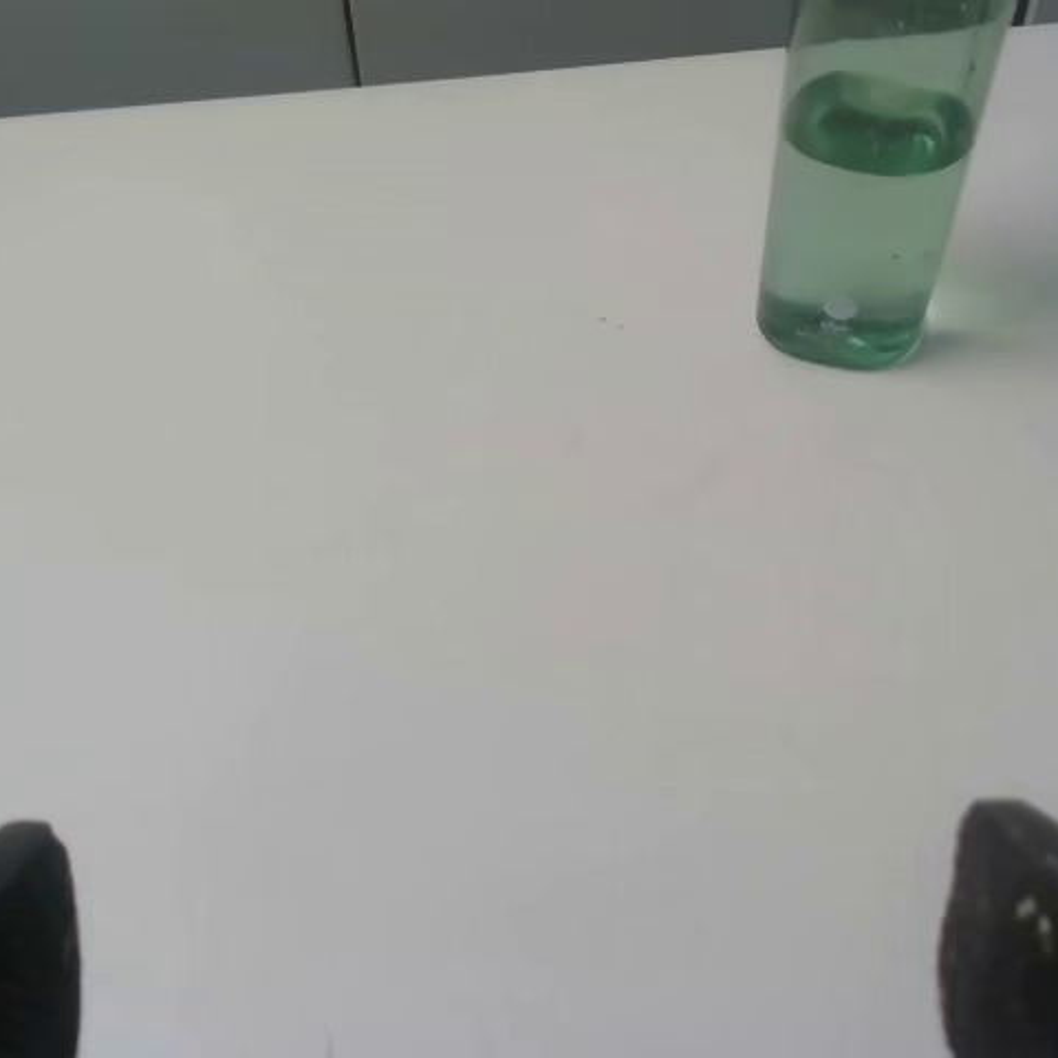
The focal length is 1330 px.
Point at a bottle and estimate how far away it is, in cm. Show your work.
Position in the image: (867, 188)
Endpoints: (775, 151), (960, 192)
Span in pixels = sqrt((960 - 775)^2 + (192 - 151)^2) = 189 px
Real span ≈ 6.6 cm
Distance from the camera = focal length * real span / span in pixels = 1330 * 6.6 / 189 = 46.4 cm
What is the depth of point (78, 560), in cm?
48.2
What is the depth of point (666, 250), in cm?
57.7
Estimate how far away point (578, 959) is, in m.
0.388
